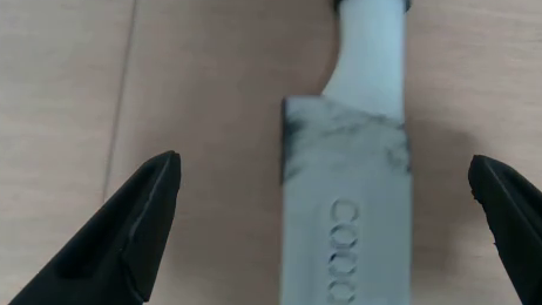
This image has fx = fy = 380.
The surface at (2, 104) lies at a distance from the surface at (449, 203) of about 157mm.
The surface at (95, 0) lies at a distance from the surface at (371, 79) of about 96mm.
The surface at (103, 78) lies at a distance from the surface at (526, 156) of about 150mm.
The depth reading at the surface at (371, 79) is 122mm.
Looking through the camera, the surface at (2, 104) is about 136mm away.
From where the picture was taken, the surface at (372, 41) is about 123mm away.
